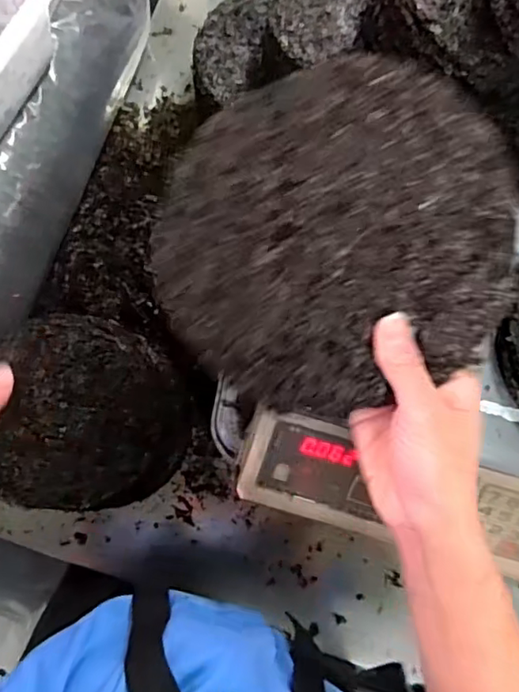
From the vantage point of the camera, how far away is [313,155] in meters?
0.336

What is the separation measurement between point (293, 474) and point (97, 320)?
0.861 ft

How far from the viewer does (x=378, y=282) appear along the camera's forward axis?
33.5 centimetres

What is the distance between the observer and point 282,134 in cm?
34.2

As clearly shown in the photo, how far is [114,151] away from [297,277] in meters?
0.549

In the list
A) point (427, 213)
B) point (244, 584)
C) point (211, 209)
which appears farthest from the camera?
point (244, 584)

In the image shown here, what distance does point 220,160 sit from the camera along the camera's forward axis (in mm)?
351

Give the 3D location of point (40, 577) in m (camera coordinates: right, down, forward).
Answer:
(-0.381, 0.402, 0.991)

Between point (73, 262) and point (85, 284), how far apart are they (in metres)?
0.036

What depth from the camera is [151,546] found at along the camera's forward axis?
2.360 ft

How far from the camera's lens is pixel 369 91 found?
0.324 metres

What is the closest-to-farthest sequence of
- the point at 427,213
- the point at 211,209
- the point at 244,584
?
1. the point at 427,213
2. the point at 211,209
3. the point at 244,584

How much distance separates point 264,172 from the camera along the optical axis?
0.346 m

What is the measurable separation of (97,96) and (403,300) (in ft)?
1.781

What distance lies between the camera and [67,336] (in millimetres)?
604

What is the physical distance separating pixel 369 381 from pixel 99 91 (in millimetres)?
555

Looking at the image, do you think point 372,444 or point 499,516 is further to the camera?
point 499,516

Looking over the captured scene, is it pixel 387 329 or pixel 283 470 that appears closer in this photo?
pixel 387 329

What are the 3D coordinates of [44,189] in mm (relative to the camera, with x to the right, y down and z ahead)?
(-249, -182, 641)

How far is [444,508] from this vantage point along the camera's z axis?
0.308m

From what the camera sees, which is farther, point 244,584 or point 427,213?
point 244,584

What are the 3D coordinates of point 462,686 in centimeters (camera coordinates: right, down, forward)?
(10.7, 18.0, 32.0)

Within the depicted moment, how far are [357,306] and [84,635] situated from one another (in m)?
0.342
